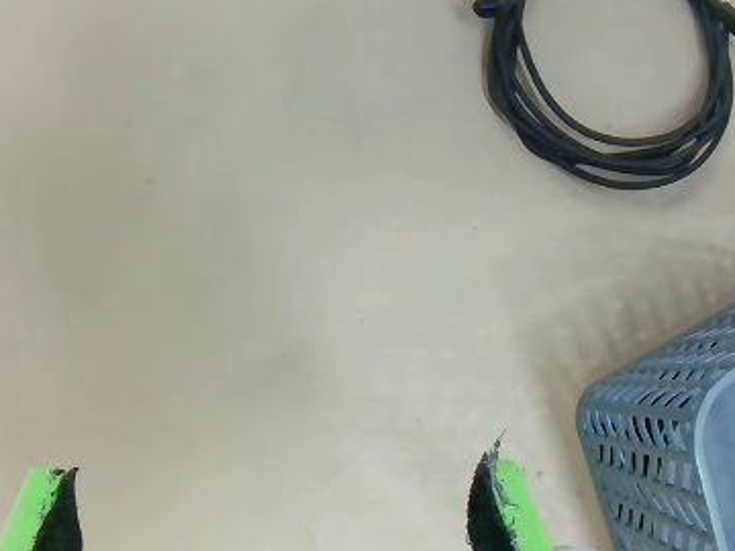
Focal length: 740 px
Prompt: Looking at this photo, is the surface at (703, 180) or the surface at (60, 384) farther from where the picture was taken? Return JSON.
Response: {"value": "surface at (703, 180)"}

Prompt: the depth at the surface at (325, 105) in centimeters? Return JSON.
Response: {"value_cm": 36.2}

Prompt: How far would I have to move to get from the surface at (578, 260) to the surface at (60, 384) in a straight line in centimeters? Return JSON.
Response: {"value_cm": 27.0}

